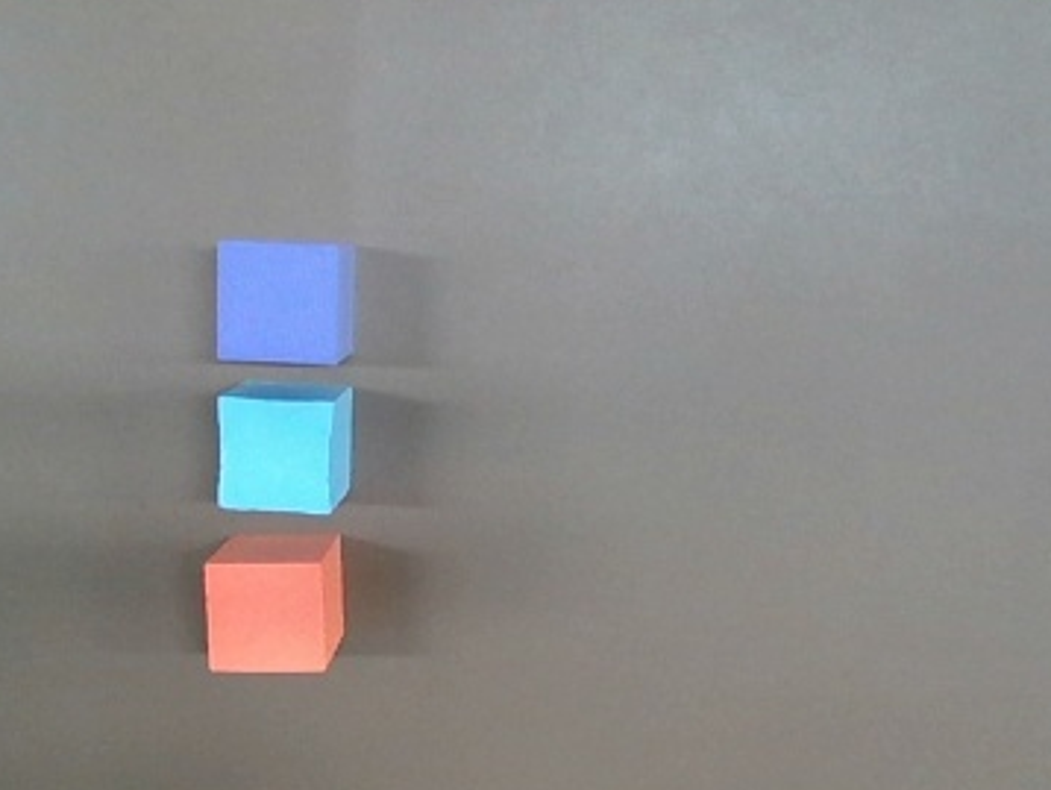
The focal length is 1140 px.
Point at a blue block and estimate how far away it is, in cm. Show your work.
Position in the image: (286, 433)
Edges: (284, 386), (284, 512)
Span in the image = 512 - 386 = 126 px
Actual span ≈ 6.6 cm
Distance from the camera = focal length * actual span / span in the image = 1140 * 6.6 / 126 = 59.7 cm
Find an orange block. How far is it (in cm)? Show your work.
Position in the image: (271, 585)
Edges: (206, 603), (342, 603)
Span in the image = 342 - 206 = 136 px
Actual span ≈ 7.1 cm
Distance from the camera = focal length * actual span / span in the image = 1140 * 7.1 / 136 = 59.5 cm
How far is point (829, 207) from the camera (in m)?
0.627
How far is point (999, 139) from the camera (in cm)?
62.1
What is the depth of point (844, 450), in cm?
65.2
